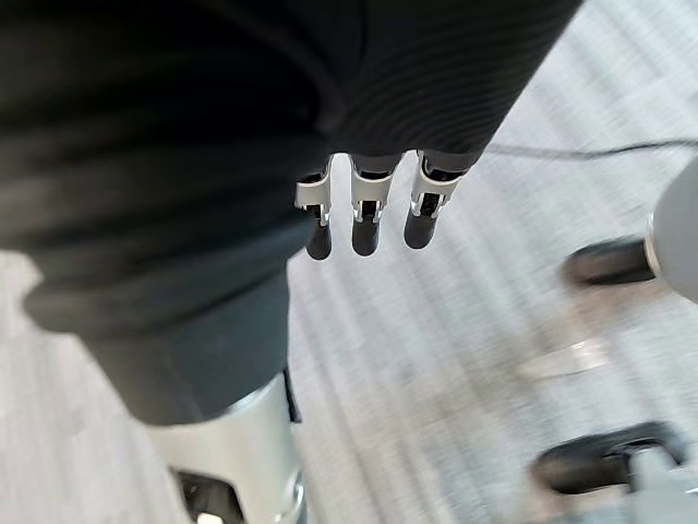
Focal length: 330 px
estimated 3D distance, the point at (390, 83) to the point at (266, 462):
87 millimetres.
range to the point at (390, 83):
64 millimetres.
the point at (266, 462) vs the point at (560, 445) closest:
The point at (266, 462).
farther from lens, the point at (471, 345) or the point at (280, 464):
The point at (471, 345).
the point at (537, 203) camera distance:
532 millimetres.
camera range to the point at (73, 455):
873 millimetres.
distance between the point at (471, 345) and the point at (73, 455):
1051 millimetres.
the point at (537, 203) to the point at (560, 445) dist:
367 millimetres.
